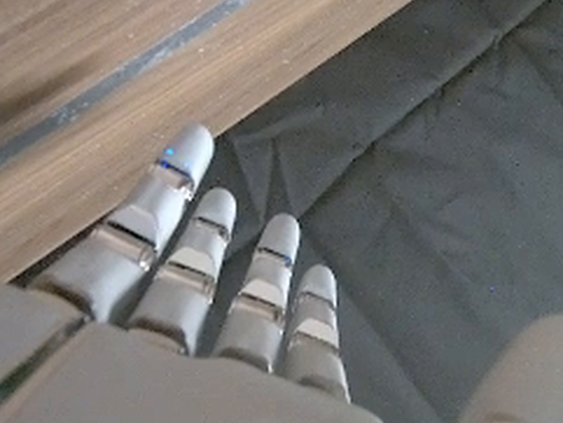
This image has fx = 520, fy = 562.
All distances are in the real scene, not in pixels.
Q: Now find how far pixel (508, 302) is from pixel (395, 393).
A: 150 mm
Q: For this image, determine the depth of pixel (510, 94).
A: 545 mm
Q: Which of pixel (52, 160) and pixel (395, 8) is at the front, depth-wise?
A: pixel (52, 160)
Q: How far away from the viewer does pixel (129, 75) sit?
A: 230 mm
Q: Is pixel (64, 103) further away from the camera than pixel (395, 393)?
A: no
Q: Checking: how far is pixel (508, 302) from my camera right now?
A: 539 mm
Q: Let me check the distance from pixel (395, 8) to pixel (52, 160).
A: 359 mm
